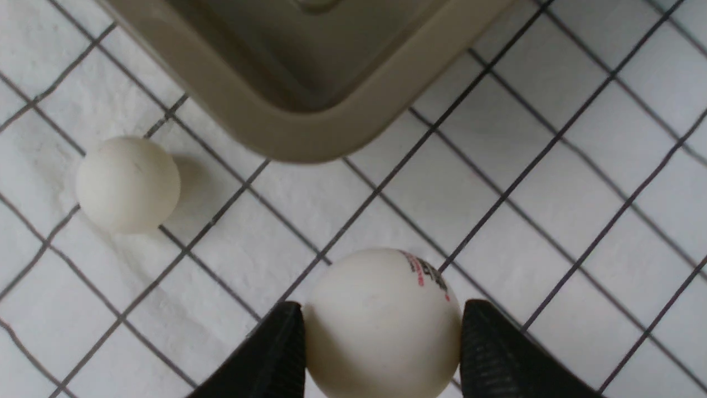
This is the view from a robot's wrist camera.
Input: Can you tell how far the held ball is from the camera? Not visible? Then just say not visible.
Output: 0.107 m
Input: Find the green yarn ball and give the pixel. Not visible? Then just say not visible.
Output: not visible
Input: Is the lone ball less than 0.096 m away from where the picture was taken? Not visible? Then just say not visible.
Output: no
